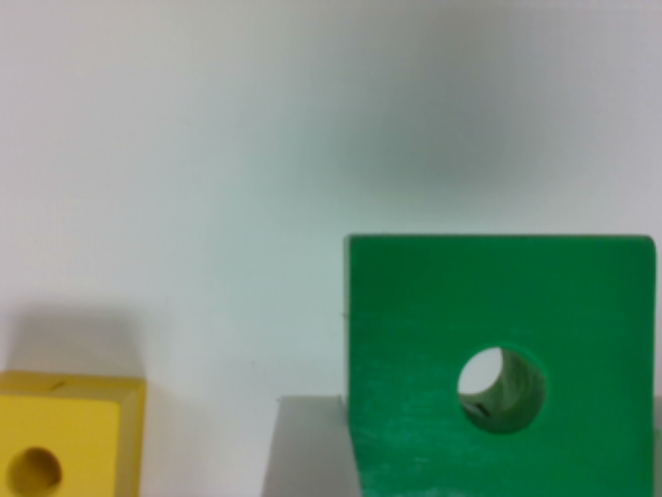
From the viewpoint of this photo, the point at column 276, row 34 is 22 cm away.
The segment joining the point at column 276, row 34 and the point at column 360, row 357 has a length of 15 cm.
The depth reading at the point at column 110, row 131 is 22 cm.
